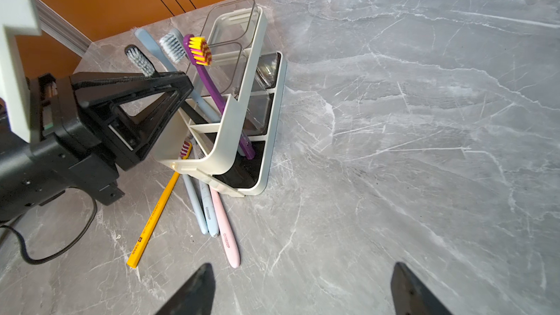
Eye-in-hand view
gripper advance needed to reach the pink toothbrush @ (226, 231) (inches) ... 6.3
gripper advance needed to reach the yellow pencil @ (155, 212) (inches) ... 8.2
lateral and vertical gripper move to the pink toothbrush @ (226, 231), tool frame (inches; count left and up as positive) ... [+3.9, -5.7]
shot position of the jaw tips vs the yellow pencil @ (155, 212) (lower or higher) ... lower
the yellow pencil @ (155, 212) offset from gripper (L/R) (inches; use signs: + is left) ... +8.8
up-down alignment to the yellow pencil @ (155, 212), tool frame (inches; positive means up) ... -6.4
